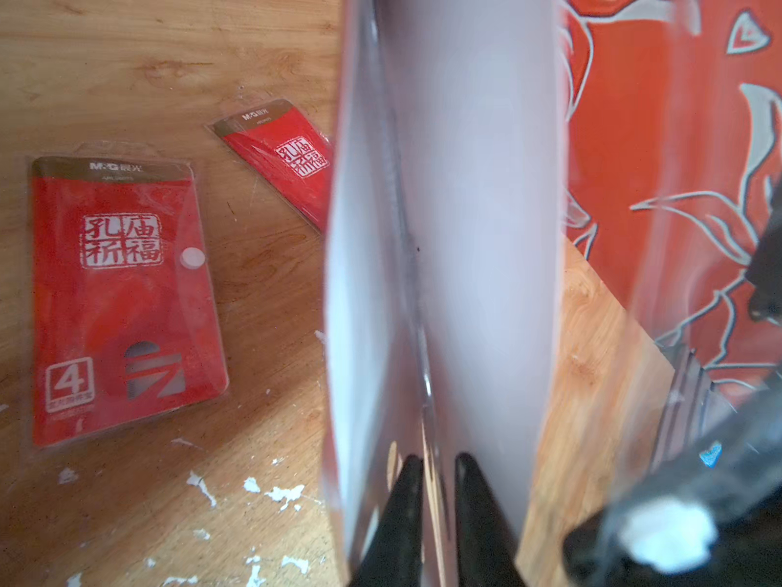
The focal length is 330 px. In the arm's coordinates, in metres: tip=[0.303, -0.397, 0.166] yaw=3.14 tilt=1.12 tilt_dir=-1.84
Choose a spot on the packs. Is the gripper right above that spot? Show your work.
Packs: at (119, 300)
Going straight down, the gripper lands at: (321, 495)
Gap right in the image ≈ -0.132 m
Gap up in the image ≈ 0.086 m
Image right, in the arm's axes = (cos(yaw), sin(yaw)) = (cos(3.14), sin(3.14)) = (-1.000, 0.002)
Image up, in the arm's axes = (-sin(yaw), cos(yaw)) = (-0.002, -1.000)
Move = gap right × image right + gap up × image up = -0.132 × (-1.000, 0.002) + 0.086 × (-0.002, -1.000) = (0.132, -0.086) m
Goal = tip + move = (0.303, -0.397) + (0.132, -0.086) = (0.435, -0.483) m
Distance to move = √(0.132² + (-0.086)²) = 0.158 m
Lined up (within 0.02 m)? 0.158 ≥ 0.02, so no
